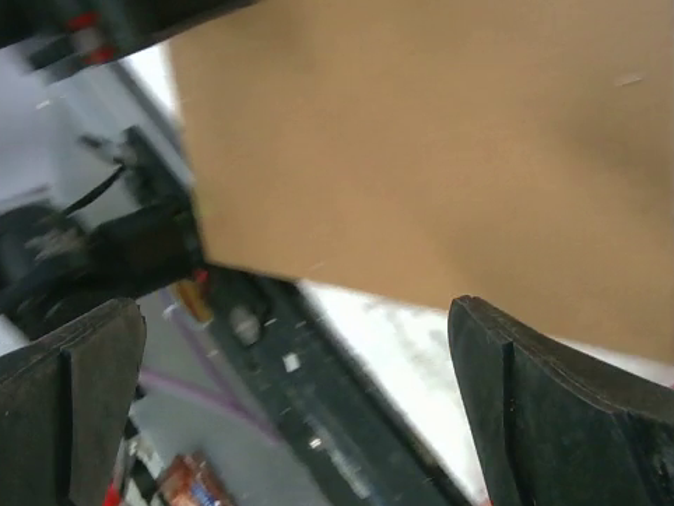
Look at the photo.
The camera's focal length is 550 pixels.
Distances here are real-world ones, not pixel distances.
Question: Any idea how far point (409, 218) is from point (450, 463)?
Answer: 0.141 meters

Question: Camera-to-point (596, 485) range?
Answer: 0.073 meters

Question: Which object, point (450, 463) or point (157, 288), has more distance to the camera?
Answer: point (157, 288)

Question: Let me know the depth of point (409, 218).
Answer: 0.260 meters

